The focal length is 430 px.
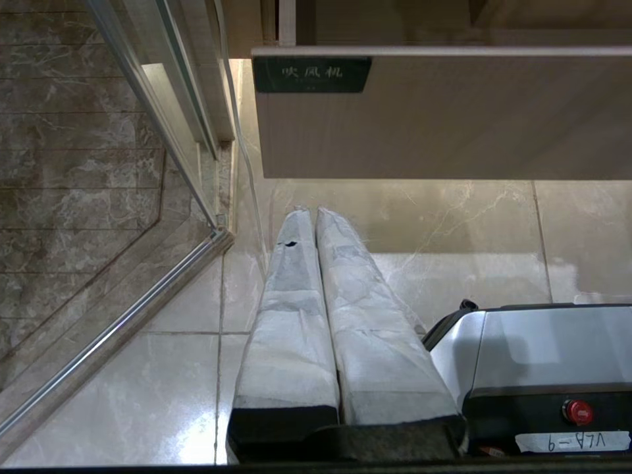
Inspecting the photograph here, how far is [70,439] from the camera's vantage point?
1.886ft

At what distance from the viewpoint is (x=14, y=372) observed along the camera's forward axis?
1.887 feet

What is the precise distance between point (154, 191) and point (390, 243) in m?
0.39

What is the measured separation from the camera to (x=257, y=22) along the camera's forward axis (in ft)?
1.68

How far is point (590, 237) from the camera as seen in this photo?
696 mm

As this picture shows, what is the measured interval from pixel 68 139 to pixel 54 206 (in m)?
0.12

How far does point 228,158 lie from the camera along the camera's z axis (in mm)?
689

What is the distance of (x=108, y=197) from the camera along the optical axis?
0.67 m

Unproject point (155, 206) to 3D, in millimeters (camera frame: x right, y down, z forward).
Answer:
(-260, -50, 673)

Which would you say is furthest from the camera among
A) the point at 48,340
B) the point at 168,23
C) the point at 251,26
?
the point at 48,340

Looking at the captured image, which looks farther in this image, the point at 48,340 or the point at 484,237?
the point at 484,237

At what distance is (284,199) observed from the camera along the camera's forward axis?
2.287 feet

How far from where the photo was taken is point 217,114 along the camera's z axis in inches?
24.07

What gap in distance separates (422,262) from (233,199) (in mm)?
311

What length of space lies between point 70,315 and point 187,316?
173 mm

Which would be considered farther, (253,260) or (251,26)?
(253,260)

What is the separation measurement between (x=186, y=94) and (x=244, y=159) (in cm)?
22.9

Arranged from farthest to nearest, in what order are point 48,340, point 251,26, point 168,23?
point 48,340, point 251,26, point 168,23

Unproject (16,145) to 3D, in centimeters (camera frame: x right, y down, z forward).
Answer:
(-49.6, -15.2, 66.4)

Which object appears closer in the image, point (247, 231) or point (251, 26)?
point (251, 26)

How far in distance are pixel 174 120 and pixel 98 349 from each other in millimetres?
363

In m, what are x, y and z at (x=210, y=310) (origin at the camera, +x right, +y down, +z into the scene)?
(-0.164, 0.113, 0.649)

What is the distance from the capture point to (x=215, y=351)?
0.63 metres
